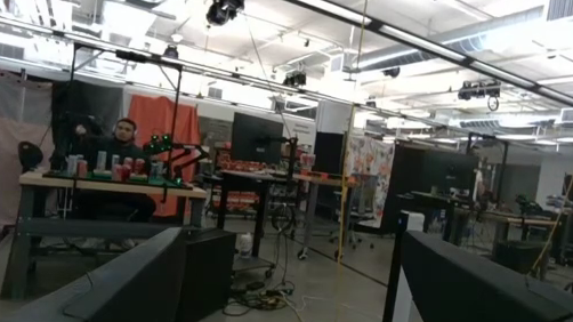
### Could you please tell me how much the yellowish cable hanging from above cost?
Sorry, the photo can't show its price.

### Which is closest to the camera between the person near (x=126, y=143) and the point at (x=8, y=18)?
The person near (x=126, y=143).

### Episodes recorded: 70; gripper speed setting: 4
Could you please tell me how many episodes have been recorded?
According to the status line, 70 episodes have been recorded.

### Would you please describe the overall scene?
This is a large indoor workshop or lab with several workbenches, dark screens and cameras or lights mounted on overhead rails. Someone sits behind a bench on the left that holds cans and other items, with an orange-red drape nearby. The ceiling has exposed ducts and bright strip lights, and cables lie on the grey floor.

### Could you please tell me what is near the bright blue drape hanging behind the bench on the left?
The bright drape there is actually orange-red, not blue; a seated person is near it.

